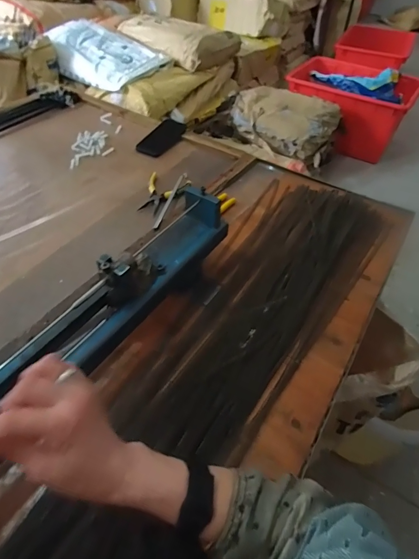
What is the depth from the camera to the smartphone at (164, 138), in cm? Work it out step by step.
Edge pixels: (144, 154), (181, 122)
Actual size across the view ~ 13.8 cm
Size in the image = sqrt((181 - 144)**2 + (154 - 122)**2) = 49 px
Focal length ~ 360 px
Distance = focal length * actual size / size in the image = 360 * 13.8 / 49 = 101.4 cm
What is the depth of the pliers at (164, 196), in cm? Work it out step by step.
Edge pixels: (153, 172), (138, 211)
Actual size across the view ~ 9.9 cm
Size in the image = sqrt((153 - 138)**2 + (211 - 172)**2) = 42 px
Distance = focal length * actual size / size in the image = 360 * 9.9 / 42 = 84.9 cm
